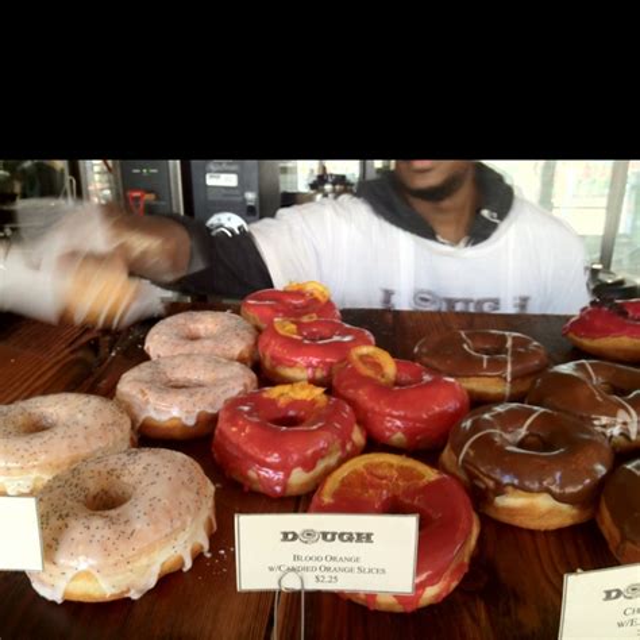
the chocolate glazed donut at pixel (529,465) breadth	9.4 cm
the white price card at pixel (327,552) to the candied orange slice at pixel (376,477) dist	10.9 cm
nearer the camera, the white price card at pixel (327,552) or the chocolate glazed donut at pixel (529,465)	The white price card
the white price card at pixel (327,552) end-to-end length	8.5 cm
bigger in real life the donut at pixel (122,524) or the candied orange slice at pixel (376,477)	The donut
